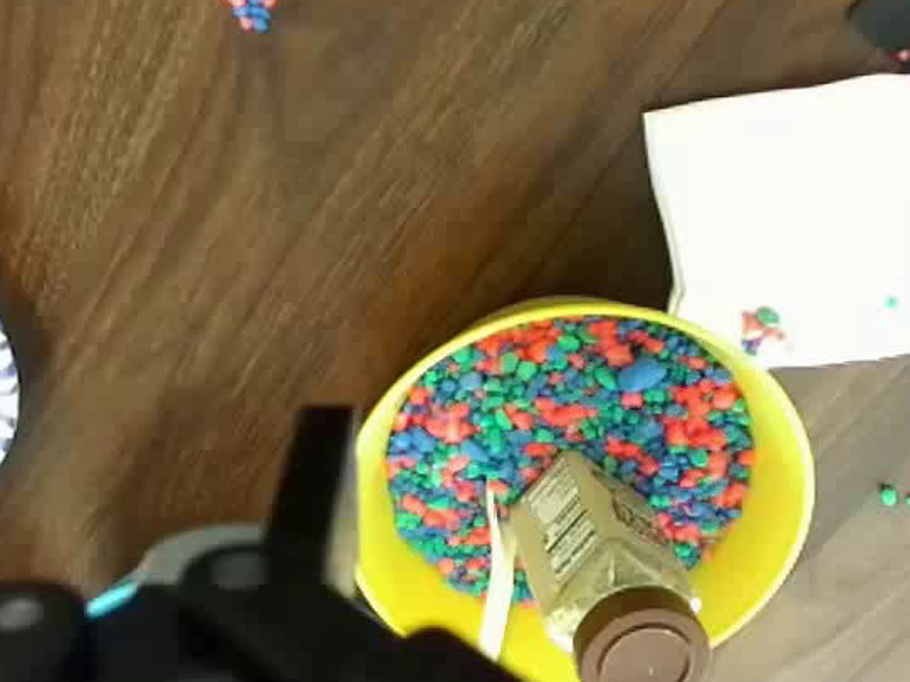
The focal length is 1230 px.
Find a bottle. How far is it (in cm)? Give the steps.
Location: (606, 573)
Endpoints: (545, 621), (670, 551)
Size in pixels = sqrt((670 - 545)^2 + (621 - 551)^2) = 143 px
Physical size: about 4.9 cm
Distance from the camera = focal length * physical size / size in pixels = 1230 * 4.9 / 143 = 42.1 cm
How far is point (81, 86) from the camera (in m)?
0.440
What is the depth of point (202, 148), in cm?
45.2
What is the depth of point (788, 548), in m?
0.466
